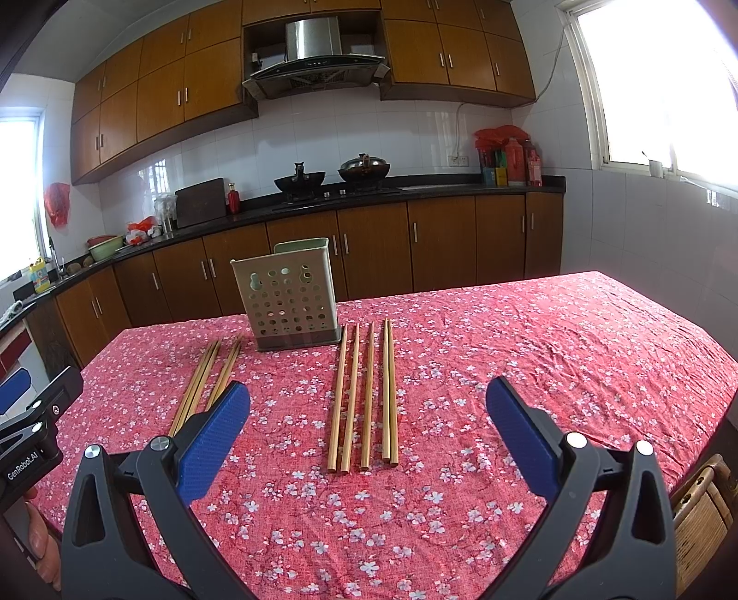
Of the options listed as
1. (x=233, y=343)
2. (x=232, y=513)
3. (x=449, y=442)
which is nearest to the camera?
(x=232, y=513)

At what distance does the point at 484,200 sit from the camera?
4.921ft

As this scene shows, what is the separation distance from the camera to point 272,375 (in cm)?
34.7

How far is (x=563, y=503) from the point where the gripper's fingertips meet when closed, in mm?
100

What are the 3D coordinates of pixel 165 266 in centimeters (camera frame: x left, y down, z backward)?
(119.8, -19.8, -136.3)

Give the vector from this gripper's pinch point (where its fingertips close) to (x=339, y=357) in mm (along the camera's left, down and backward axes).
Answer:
(40, 40, -249)

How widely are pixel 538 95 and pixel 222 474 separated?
2497 mm

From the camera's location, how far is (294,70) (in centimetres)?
119.6

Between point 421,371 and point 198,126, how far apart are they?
2058 mm

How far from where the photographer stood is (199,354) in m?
0.408

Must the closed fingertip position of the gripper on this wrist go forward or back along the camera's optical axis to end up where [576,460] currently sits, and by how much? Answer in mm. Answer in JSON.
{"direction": "back", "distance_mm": 79}

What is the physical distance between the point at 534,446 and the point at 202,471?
0.332 ft

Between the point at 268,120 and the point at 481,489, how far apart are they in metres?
2.191

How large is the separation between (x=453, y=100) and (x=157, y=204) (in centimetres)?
236.0

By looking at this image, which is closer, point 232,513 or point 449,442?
point 232,513

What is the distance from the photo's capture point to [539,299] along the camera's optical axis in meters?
0.468

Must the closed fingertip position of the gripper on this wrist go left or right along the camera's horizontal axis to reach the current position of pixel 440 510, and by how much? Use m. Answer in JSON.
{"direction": "right", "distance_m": 0.053}

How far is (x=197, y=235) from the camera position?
1.343 metres

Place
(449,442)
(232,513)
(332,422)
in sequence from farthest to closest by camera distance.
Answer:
(332,422) → (449,442) → (232,513)

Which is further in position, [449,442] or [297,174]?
[297,174]

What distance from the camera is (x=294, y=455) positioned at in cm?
22.8

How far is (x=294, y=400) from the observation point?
30.0cm

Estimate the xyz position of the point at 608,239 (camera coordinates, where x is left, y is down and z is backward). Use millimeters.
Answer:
(-1457, -365, -1238)

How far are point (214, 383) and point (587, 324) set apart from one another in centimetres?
57.3

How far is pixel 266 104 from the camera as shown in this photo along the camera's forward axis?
5.216 feet

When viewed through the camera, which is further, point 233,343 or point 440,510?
point 233,343

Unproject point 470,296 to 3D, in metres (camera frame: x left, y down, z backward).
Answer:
(-0.193, -0.008, -0.515)
